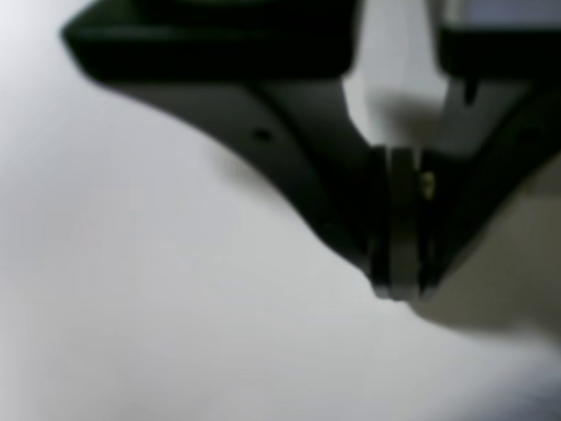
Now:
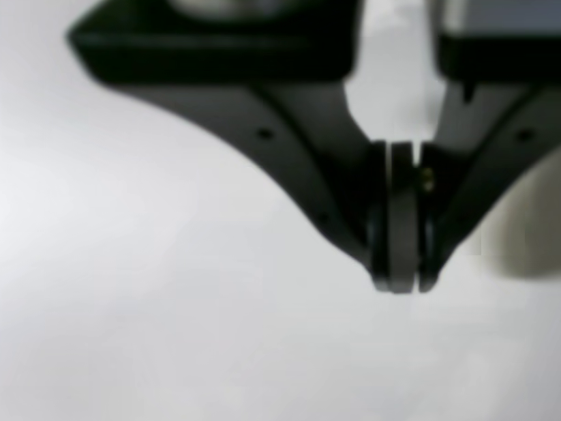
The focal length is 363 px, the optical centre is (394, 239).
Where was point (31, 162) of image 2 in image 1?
out of view
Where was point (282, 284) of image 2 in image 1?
out of view
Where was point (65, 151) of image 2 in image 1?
out of view
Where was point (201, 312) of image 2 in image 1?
out of view
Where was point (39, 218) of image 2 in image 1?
out of view
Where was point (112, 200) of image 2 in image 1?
out of view
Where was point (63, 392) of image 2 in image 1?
out of view
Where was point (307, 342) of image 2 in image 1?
out of view
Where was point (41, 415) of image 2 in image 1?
out of view
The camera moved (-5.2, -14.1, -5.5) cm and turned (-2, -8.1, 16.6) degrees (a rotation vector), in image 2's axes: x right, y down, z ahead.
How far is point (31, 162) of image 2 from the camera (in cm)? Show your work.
Match in image 1: out of view, so can't triangulate
Estimated depth: about 14.8 cm
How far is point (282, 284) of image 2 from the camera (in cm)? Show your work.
Match in image 1: out of view, so can't triangulate
Estimated depth: about 16.0 cm
